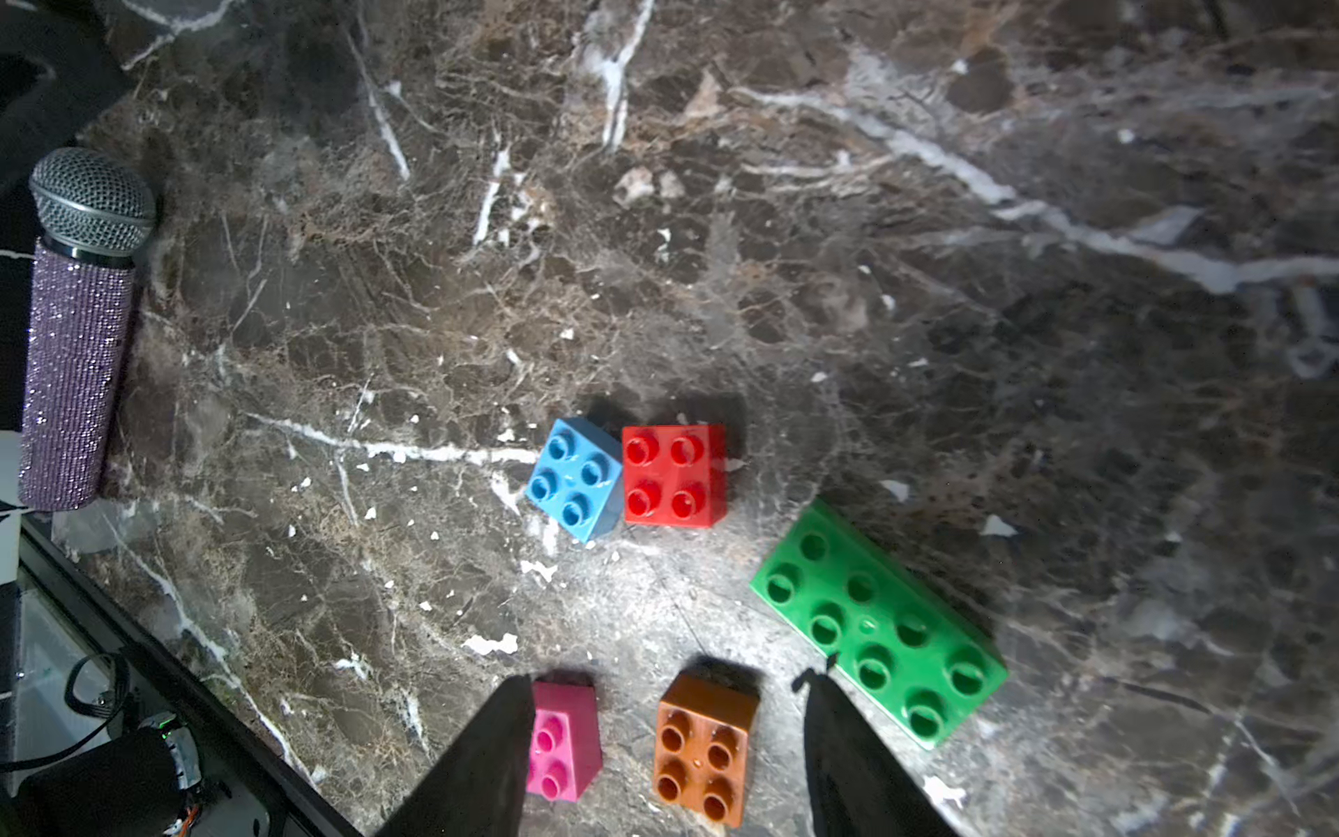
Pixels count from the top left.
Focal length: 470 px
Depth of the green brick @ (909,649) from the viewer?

approximately 12.8 centimetres

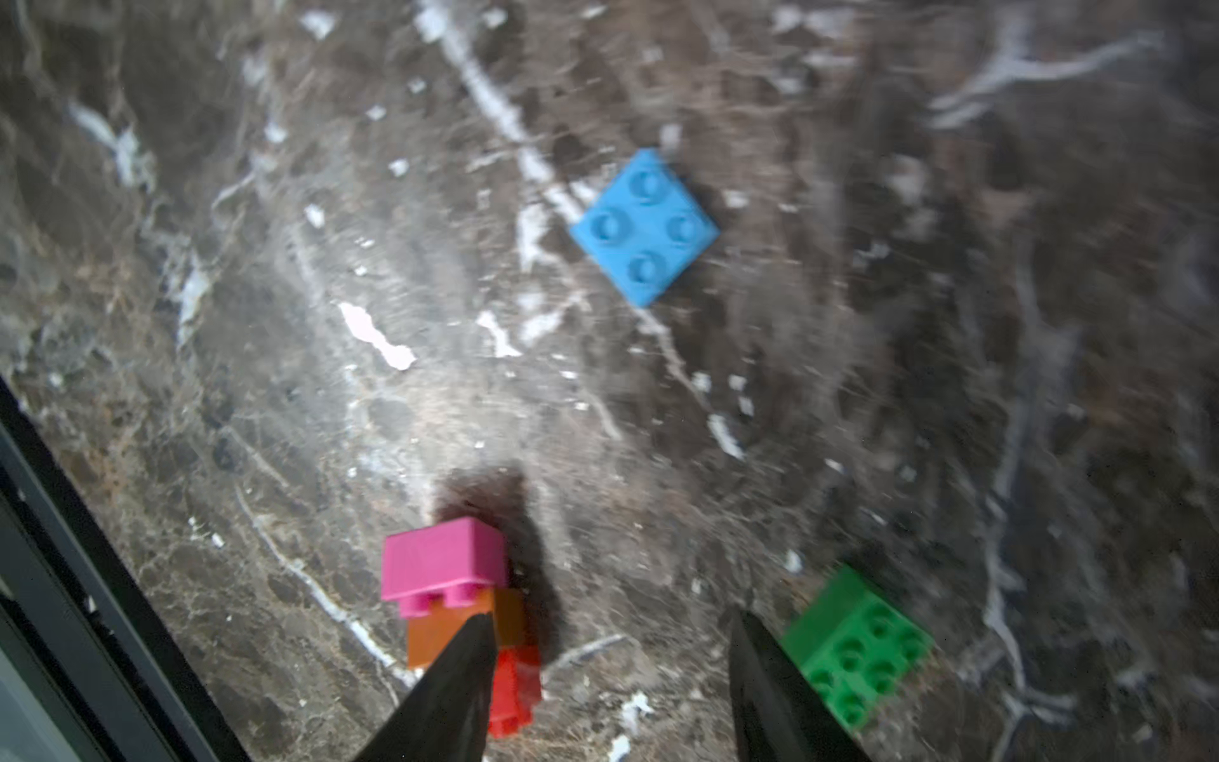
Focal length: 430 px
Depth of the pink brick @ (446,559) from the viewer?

approximately 14.0 centimetres

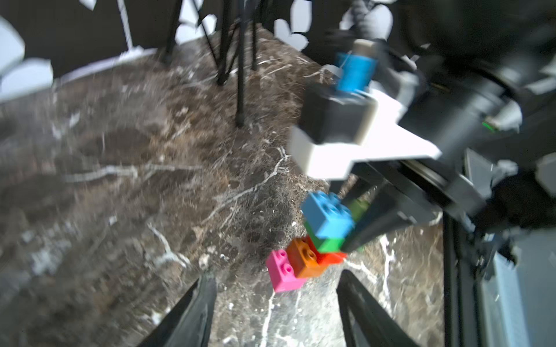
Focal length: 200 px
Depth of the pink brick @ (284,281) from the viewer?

approximately 18.5 centimetres

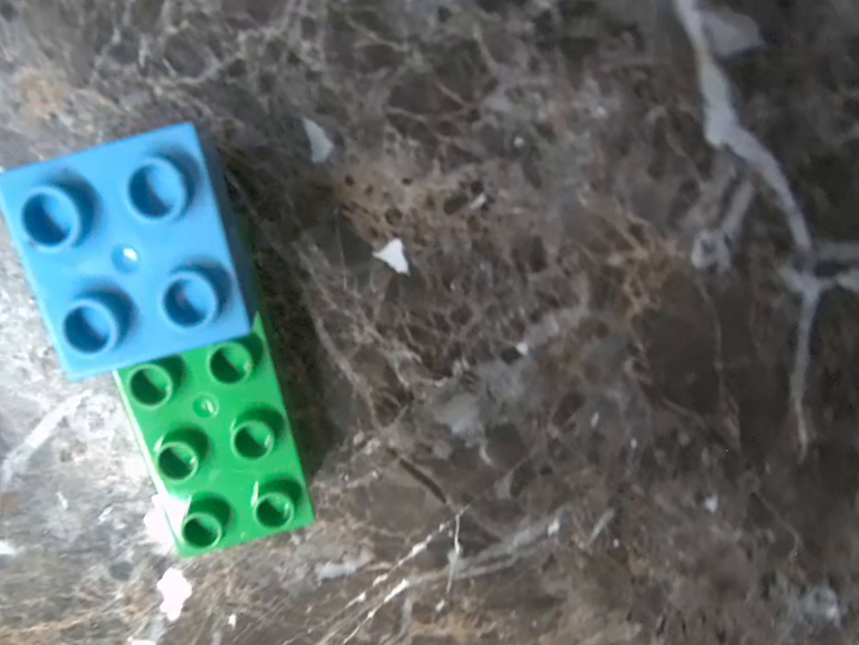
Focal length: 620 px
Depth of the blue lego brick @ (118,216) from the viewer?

approximately 9.6 centimetres

